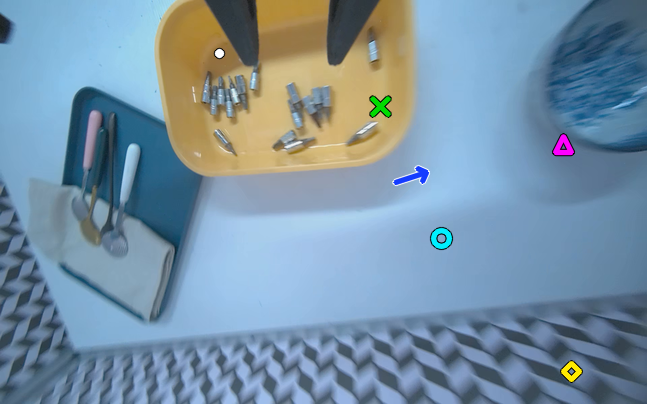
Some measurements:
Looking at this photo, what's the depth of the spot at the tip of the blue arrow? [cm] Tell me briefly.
Approximately 26.3 cm.

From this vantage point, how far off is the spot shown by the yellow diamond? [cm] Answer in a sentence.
It's about 23.1 cm away.

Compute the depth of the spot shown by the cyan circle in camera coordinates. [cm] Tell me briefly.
Around 27.7 cm.

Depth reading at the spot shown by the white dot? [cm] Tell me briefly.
Roughly 28.1 cm from the viewpoint.

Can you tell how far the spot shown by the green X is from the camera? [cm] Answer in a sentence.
It's 25.9 cm away.

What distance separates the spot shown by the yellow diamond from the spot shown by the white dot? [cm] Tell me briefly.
50.6 cm or so.

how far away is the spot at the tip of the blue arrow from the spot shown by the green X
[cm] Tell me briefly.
8.9 cm

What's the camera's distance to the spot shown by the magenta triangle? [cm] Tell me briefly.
Estimated at 22.8 cm.

